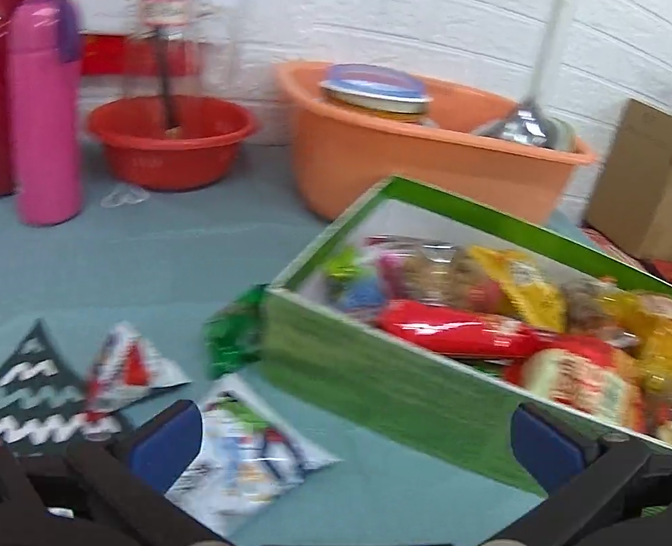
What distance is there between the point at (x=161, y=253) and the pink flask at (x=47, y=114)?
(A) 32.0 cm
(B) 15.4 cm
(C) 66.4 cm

B

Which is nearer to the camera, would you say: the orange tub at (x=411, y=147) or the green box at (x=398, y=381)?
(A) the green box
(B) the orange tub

A

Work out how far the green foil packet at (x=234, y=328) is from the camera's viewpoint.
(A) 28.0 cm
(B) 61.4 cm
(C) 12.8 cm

A

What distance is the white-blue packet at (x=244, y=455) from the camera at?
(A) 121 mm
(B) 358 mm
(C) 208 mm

C

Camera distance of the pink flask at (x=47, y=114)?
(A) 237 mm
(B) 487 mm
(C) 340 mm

C

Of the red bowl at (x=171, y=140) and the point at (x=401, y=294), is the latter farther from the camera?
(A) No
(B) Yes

A

